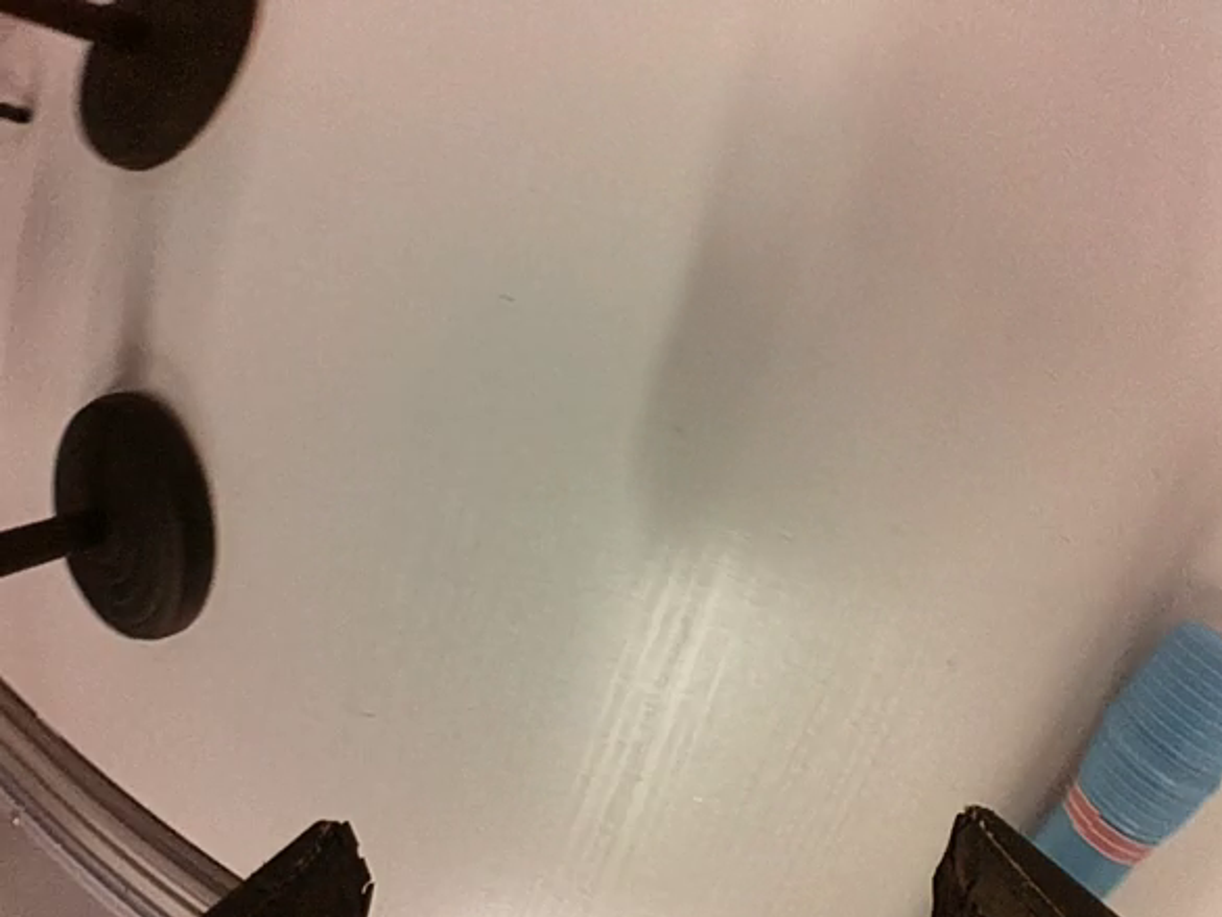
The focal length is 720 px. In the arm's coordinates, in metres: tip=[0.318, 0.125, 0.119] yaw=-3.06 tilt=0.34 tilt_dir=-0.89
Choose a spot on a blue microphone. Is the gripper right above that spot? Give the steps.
Blue microphone: at (1166, 742)
Going straight down, the gripper lands at: (731, 599)
Gap right in the picture ≈ 0.131 m
Gap up in the picture ≈ -0.029 m
Picture right, in the arm's axes = (cos(yaw), sin(yaw)) = (cos(-3.06), sin(-3.06)) = (-0.997, -0.082)
Picture up, in the arm's axes = (-sin(yaw), cos(yaw)) = (0.082, -0.997)
Move = gap right × picture right + gap up × picture up = 0.131 × (-0.997, -0.082) + (-0.029) × (0.082, -0.997) = (-0.133, 0.018) m
Target = tip + move = (0.318, 0.125) + (-0.133, 0.018) = (0.185, 0.143) m
Distance to move = √((-0.133)² + 0.018²) = 0.134 m
Lined up (within 0.02 m)? 0.134 ≥ 0.02, so no
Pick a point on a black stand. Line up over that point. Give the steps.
Black stand: at (132, 527)
Going straight down, the gripper lands at: (731, 599)
Gap right in the picture ≈ -0.245 m
Gap up in the picture ≈ 0.015 m
Picture right, in the arm's axes = (cos(yaw), sin(yaw)) = (cos(-3.06), sin(-3.06)) = (-0.997, -0.082)
Picture up, in the arm's axes = (-sin(yaw), cos(yaw)) = (0.082, -0.997)
Move = gap right × picture right + gap up × picture up = -0.245 × (-0.997, -0.082) + 0.015 × (0.082, -0.997) = (0.245, 0.005) m
Target = tip + move = (0.318, 0.125) + (0.245, 0.005) = (0.563, 0.130) m
Distance to move = √(0.245² + 0.005²) = 0.245 m
Lined up to begin with (within 0.02 m)? 0.245 ≥ 0.02, so no
